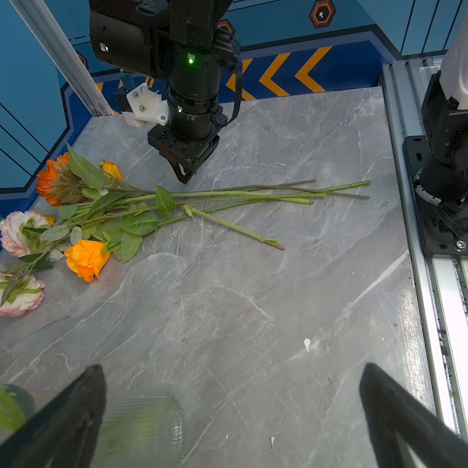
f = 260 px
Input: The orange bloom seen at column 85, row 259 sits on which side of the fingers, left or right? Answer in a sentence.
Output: Aligning the TCP with the orange bloom seen at column 85, row 259 requires a shift to the left.
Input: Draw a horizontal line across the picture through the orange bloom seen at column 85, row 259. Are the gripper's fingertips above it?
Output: No.
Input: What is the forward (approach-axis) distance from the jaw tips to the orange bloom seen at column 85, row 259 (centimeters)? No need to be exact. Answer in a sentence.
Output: Looking down the gripper's axis, the fingertips are behind the orange bloom seen at column 85, row 259 by 28 centimeters.
